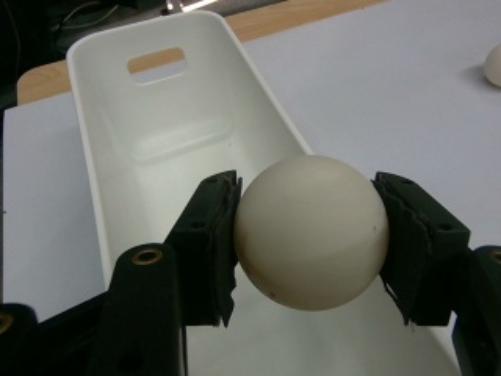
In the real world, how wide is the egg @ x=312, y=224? 3.9 centimeters.
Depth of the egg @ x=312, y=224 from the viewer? 8.0 centimeters.
